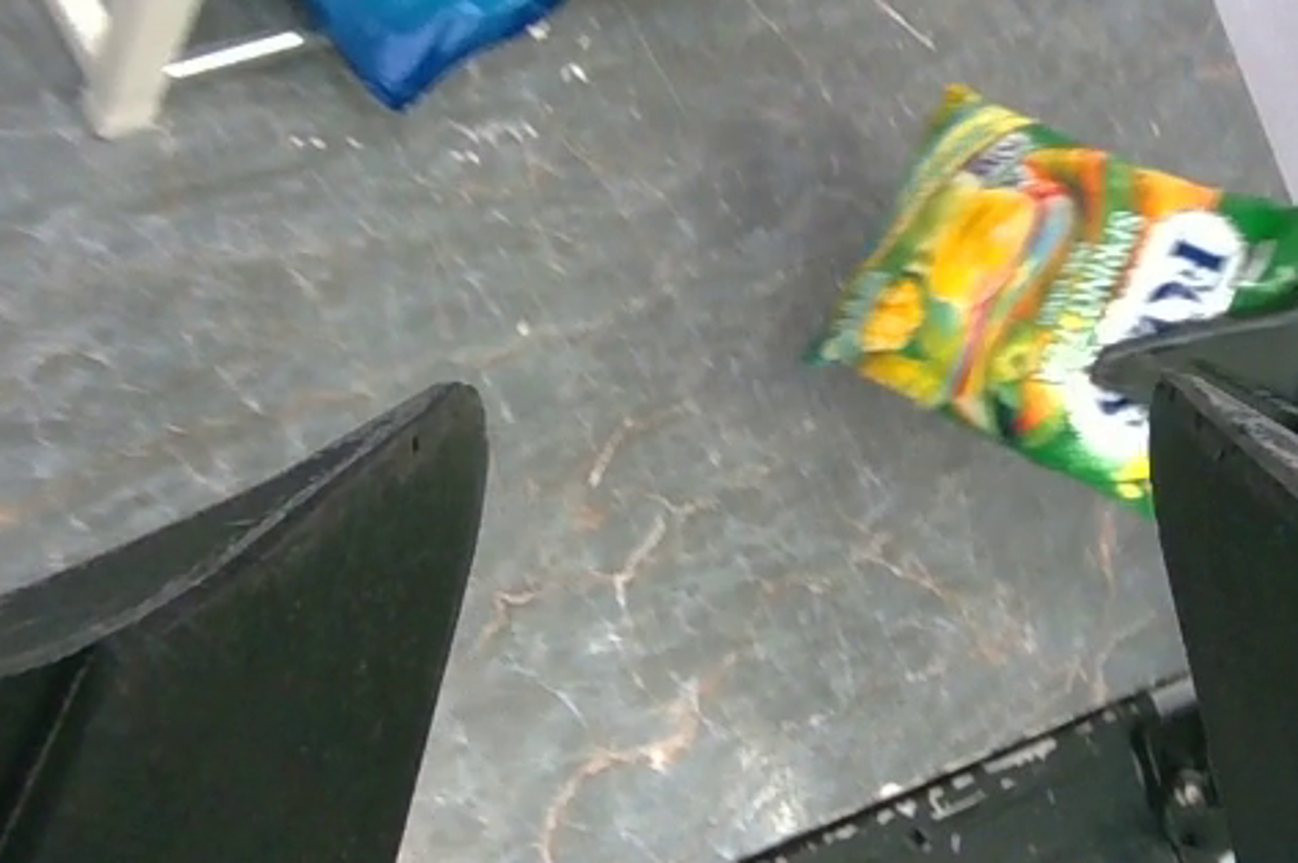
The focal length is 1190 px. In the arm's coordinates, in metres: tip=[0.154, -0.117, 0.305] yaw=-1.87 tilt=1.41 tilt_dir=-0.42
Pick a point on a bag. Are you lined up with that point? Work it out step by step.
Bag: pixel (1054, 251)
Going straight down, the gripper lands at: (250, 699)
Gap right in the picture ~ 0.215 m
Gap up in the picture ~ 0.156 m
Picture right, in the arm's axes = (cos(yaw), sin(yaw)) = (cos(-1.87), sin(-1.87)) = (-0.295, -0.956)
Picture up, in the arm's axes = (-sin(yaw), cos(yaw)) = (0.956, -0.295)
Move = gap right * picture right + gap up * picture up = 0.215 * (-0.295, -0.956) + 0.156 * (0.956, -0.295) = (0.086, -0.252) m
New position = tip + move = (0.154, -0.117) + (0.086, -0.252) = (0.240, -0.369) m
Length of the move = sqrt(0.086**2 + (-0.252)**2) = 0.266 m
Lined up (within 0.02 m)? 0.266 >= 0.02, so no
